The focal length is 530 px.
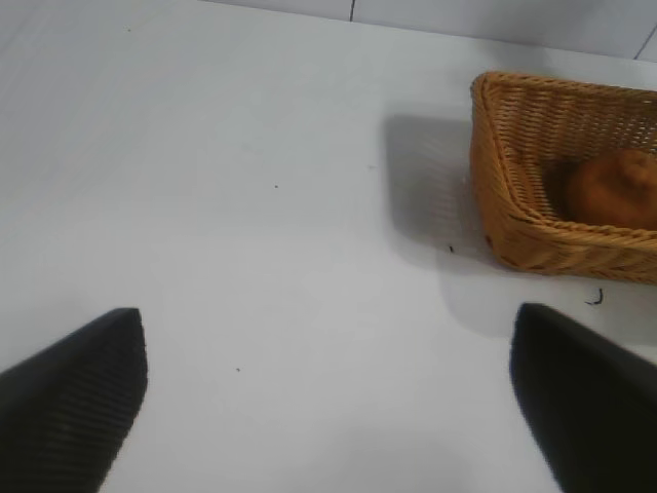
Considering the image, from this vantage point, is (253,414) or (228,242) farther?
(228,242)

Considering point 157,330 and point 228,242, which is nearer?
point 157,330

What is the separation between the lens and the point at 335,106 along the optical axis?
58.3cm

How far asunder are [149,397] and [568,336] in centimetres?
32.4

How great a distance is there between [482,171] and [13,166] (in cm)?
41.1

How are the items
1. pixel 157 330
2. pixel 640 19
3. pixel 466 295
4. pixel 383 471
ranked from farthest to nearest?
pixel 640 19, pixel 466 295, pixel 157 330, pixel 383 471

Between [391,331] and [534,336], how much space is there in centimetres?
30.9

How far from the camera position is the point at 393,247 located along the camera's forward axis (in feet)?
1.542

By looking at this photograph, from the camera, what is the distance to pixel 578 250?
39.0 cm

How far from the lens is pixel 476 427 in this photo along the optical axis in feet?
1.241

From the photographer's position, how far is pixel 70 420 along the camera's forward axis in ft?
0.301

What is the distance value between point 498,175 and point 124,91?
0.385 m

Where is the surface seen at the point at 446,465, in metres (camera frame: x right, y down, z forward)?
(0.075, 0.158, 0.360)

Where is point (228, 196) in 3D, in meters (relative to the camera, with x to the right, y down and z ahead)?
(-0.097, -0.033, 0.482)

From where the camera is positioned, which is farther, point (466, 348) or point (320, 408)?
point (466, 348)

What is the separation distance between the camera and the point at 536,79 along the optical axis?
0.495 metres

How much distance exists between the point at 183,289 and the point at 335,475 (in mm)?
179

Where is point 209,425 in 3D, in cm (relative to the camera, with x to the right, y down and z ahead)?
(-8.3, 12.9, 35.5)

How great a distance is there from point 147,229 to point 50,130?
6.11 inches

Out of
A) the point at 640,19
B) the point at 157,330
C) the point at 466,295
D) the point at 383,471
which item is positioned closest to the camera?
the point at 383,471

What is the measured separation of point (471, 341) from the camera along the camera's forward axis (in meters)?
0.421

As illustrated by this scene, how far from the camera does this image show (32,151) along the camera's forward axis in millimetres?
485

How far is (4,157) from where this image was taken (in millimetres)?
476
